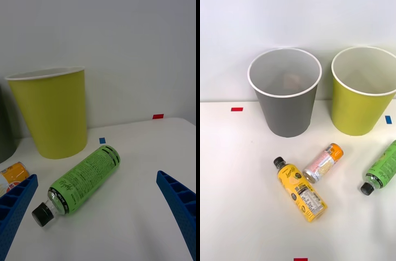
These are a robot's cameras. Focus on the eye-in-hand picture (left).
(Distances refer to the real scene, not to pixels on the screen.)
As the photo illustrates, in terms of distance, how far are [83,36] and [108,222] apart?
486 millimetres

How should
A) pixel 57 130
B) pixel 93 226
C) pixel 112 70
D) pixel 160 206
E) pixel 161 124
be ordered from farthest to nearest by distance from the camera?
pixel 161 124 > pixel 112 70 > pixel 57 130 > pixel 160 206 > pixel 93 226

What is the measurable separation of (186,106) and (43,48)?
1.832 ft

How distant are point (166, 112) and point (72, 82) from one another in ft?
1.395

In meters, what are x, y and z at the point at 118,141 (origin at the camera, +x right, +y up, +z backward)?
(0.066, -0.035, -0.514)

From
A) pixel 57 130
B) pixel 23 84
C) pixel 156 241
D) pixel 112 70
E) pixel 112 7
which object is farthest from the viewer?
pixel 112 70

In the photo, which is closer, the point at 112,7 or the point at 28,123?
the point at 28,123

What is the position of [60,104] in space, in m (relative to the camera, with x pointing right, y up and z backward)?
(-0.088, 0.063, -0.380)

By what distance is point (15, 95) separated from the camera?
0.384m

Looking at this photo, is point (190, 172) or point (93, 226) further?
point (190, 172)

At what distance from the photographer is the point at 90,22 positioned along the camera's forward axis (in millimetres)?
458

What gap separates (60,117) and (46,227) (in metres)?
0.235

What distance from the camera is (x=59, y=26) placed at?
45.2cm

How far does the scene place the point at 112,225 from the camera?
0.883ft

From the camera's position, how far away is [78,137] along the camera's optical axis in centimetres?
46.2

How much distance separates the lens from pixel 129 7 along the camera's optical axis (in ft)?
1.487

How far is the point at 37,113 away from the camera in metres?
0.383

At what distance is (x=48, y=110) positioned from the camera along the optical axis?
0.380 metres

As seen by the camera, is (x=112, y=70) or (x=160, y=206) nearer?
(x=160, y=206)

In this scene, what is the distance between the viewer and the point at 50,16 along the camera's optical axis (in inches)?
17.27

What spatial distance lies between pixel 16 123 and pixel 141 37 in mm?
508

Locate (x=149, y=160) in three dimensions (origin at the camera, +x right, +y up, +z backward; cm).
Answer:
(13.4, -7.7, -41.5)

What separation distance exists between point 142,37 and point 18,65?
1.284 feet
